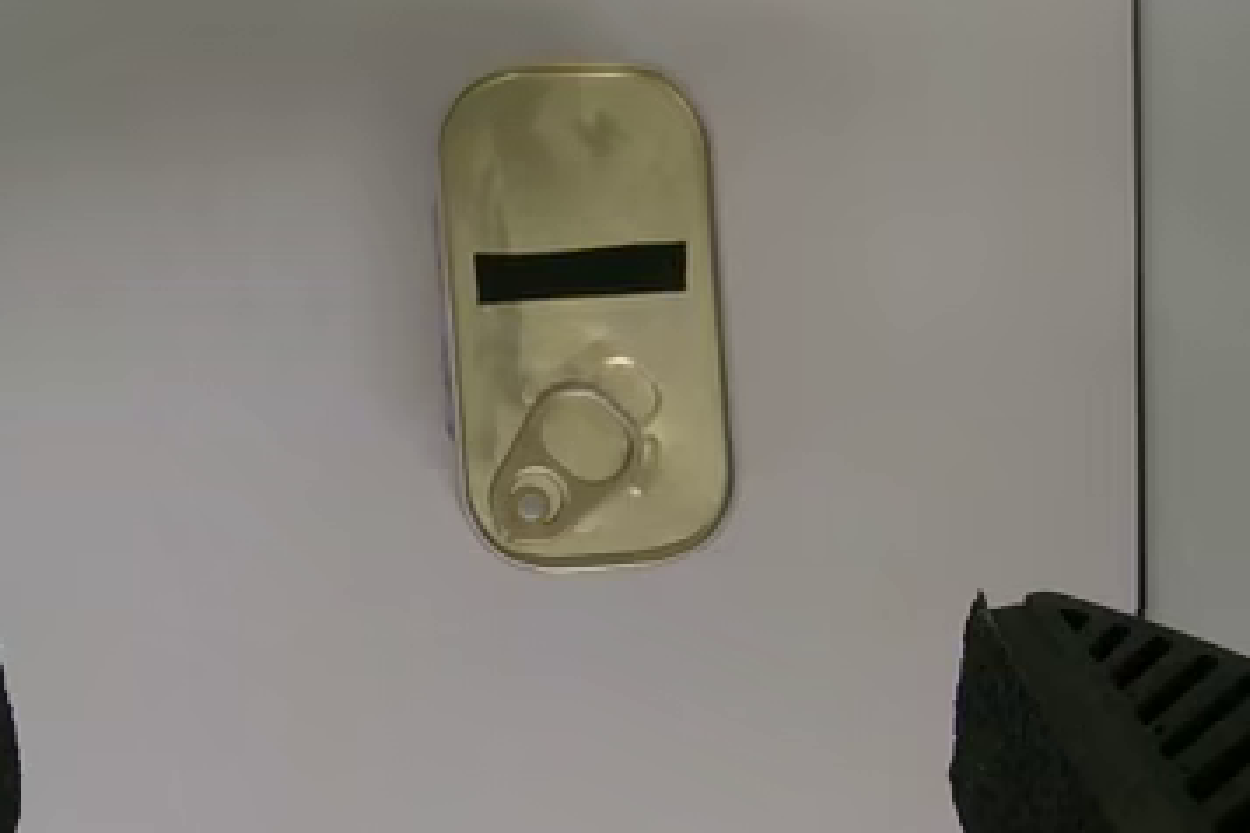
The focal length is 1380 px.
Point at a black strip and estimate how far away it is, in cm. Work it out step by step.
Location: (625, 271)
Edges: (476, 279), (683, 266)
Apparent size = sqrt((683 - 476)^2 + (279 - 266)^2) = 207 px
True size: about 4.2 cm
Depth = focal length * true size / apparent size = 1380 * 4.2 / 207 = 28.0 cm
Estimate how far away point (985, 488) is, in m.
0.339
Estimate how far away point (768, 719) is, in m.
0.330
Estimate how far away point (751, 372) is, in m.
0.329
